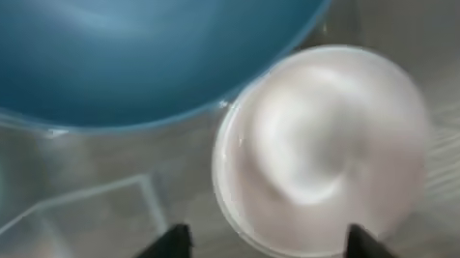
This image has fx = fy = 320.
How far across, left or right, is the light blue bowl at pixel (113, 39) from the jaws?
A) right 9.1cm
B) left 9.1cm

B

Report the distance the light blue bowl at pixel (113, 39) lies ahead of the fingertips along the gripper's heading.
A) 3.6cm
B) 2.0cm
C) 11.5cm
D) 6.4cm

C

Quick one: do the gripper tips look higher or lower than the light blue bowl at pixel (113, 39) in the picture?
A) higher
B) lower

B

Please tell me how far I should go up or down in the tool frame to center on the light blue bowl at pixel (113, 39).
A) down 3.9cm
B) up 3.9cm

B

